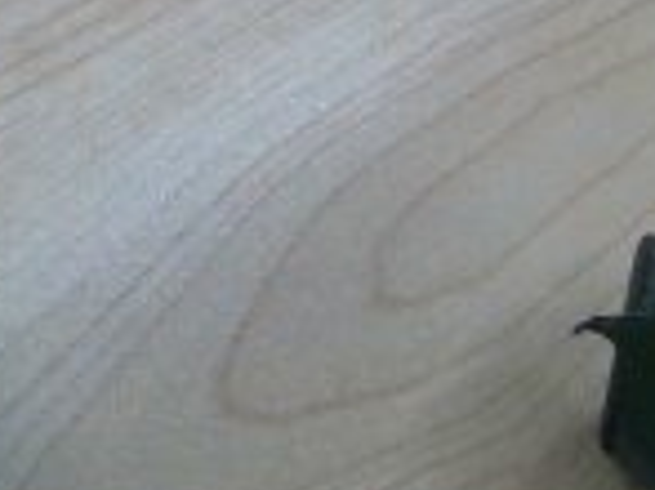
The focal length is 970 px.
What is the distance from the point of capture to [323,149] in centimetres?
12.0

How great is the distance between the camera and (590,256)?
12.0cm

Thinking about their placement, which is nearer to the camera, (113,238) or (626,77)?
(113,238)

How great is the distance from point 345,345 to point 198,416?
0.061 ft

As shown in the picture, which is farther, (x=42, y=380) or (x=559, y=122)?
(x=559, y=122)

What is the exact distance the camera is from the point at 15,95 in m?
0.117

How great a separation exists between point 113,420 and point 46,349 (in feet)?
0.036

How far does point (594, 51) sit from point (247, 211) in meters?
0.051

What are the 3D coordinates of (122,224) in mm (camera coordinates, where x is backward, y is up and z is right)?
(-112, 2, -24)

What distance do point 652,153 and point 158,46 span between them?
63 mm

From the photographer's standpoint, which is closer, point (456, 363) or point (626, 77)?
point (456, 363)

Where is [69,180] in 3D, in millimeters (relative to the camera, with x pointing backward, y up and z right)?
(-113, 8, -31)

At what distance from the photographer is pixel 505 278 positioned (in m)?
0.117

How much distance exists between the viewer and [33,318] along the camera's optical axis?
10.4 cm

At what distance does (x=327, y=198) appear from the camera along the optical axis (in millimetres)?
117

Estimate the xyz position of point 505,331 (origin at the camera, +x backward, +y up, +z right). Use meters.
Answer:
(-0.115, -0.010, 0.020)

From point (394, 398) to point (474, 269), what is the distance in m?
0.019

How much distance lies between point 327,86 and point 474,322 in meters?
0.035

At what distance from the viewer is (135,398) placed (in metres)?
0.102

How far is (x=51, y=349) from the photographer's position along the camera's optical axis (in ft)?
0.337

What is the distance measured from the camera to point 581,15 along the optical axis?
0.136m
